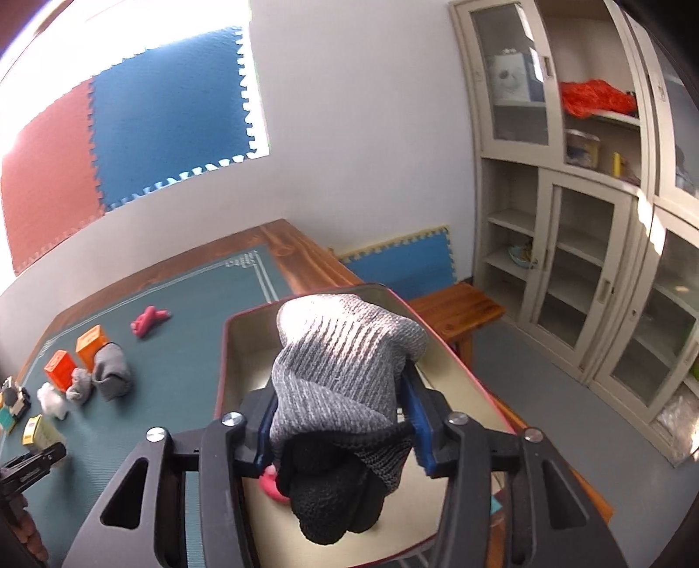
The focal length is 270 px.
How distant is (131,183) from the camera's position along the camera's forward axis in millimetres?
610

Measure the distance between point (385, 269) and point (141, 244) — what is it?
93.9 cm

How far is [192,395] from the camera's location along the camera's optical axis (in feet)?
0.843

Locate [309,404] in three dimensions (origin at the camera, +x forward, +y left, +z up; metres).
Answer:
(0.080, 0.011, -0.034)

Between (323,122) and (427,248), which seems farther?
(427,248)

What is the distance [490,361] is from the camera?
113.8 cm

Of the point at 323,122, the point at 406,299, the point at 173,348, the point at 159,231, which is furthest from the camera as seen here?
the point at 406,299

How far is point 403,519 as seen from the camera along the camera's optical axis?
13.3 centimetres

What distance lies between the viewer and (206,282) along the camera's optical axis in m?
0.513

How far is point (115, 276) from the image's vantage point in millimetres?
675

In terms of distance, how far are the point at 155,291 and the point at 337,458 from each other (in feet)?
2.080

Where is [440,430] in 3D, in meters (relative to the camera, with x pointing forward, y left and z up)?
(0.071, -0.029, -0.040)

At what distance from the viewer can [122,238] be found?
64.5 centimetres

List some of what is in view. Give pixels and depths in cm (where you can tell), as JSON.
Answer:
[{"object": "wooden bench", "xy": [459, 310], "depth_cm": 81.1}, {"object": "red-rimmed container", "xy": [236, 349]}]

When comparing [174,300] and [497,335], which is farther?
[497,335]

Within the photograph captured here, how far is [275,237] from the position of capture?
0.694 meters

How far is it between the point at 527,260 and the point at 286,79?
4.583ft

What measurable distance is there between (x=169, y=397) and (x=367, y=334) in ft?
0.935
